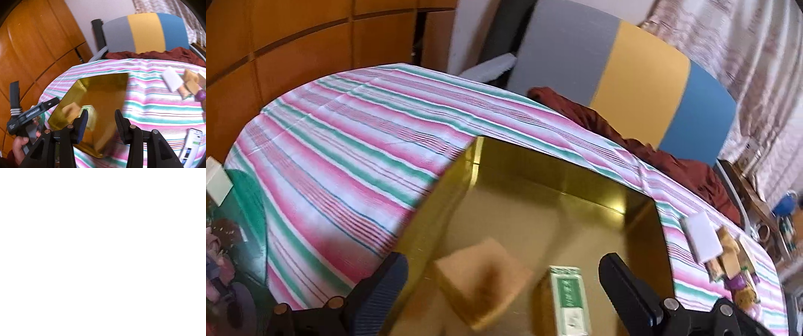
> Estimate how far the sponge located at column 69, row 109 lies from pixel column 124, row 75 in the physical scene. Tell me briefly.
24.6cm or so.
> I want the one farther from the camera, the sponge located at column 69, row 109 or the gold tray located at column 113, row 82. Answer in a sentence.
The gold tray is the farther one.
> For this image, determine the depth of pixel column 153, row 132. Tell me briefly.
6.2cm from the camera.
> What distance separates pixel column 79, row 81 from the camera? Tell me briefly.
About 41.3cm.
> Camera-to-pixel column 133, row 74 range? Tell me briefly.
Roughly 32.3cm from the viewpoint.
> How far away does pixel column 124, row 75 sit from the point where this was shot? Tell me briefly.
28.4cm, roughly.
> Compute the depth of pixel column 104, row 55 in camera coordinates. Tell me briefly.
About 94.7cm.
